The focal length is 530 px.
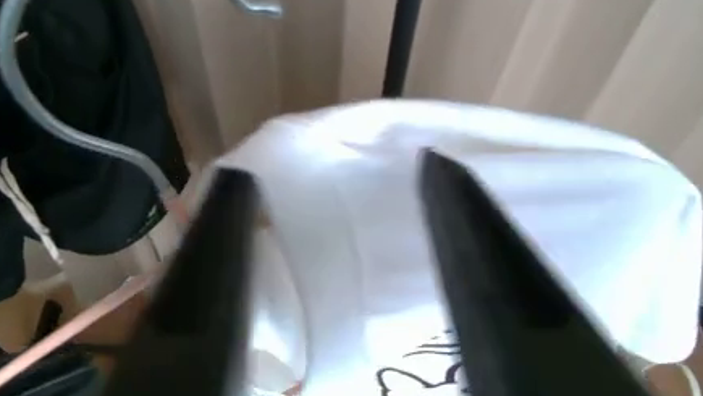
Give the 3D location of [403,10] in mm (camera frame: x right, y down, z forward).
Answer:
(41, -152, 429)

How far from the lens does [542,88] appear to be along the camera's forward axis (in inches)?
34.14

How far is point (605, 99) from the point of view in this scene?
0.88 m

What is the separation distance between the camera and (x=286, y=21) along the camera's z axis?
78.3cm

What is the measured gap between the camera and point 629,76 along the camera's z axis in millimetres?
839

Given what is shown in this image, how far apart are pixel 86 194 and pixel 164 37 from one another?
24.9 cm

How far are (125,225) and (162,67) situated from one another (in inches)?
9.71

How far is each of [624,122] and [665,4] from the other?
0.736 feet

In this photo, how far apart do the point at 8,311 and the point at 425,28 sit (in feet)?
4.34

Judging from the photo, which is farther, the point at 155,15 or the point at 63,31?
the point at 155,15

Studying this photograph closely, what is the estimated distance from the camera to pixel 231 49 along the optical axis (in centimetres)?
77.6

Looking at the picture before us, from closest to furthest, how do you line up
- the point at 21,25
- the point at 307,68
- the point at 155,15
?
1. the point at 21,25
2. the point at 155,15
3. the point at 307,68

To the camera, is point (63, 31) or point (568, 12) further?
point (568, 12)

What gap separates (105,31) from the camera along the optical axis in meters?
0.59

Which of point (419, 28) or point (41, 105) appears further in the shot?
point (419, 28)

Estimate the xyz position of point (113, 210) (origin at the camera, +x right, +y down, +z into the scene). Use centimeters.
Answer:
(-34.5, 1.9, 73.8)

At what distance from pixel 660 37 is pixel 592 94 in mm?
120

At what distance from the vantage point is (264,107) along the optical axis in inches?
35.93

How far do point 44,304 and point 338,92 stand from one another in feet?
3.56

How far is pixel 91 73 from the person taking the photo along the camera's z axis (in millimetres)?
598

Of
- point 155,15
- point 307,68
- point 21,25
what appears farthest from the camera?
point 307,68

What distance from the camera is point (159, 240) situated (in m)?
1.11

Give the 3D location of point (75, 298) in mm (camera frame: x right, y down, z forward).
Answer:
(-758, 275, 1382)
